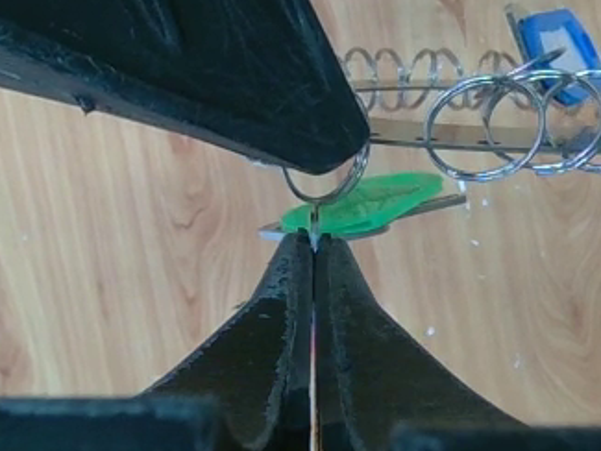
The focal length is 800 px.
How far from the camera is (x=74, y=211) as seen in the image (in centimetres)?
47.1

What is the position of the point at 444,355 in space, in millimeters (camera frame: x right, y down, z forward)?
(64, 57, 360)

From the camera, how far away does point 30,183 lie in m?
0.487

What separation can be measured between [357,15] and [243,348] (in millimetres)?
273

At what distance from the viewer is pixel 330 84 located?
0.425 ft

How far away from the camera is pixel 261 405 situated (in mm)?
77

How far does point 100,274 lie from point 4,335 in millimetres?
109

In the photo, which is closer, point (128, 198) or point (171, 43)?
point (171, 43)

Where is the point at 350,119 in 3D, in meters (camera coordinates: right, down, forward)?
(0.008, -0.018, 0.131)

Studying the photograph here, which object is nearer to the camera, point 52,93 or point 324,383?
point 324,383

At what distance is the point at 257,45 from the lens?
0.406 feet

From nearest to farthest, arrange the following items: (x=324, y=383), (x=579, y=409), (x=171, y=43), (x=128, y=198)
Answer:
(x=324, y=383), (x=171, y=43), (x=579, y=409), (x=128, y=198)

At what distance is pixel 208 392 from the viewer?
0.080m

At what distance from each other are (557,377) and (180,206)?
20.6 centimetres

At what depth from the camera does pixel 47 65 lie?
110 mm

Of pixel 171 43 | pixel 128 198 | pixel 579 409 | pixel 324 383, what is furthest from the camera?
pixel 128 198

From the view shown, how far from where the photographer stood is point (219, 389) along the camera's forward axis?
8.2cm

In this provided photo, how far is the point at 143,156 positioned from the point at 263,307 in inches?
13.25

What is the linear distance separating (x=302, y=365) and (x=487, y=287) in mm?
264

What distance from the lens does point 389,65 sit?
0.341 m

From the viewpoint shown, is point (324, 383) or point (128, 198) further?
point (128, 198)

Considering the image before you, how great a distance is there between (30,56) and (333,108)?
0.156 ft

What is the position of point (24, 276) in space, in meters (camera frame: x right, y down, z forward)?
(-0.172, 0.031, 0.509)
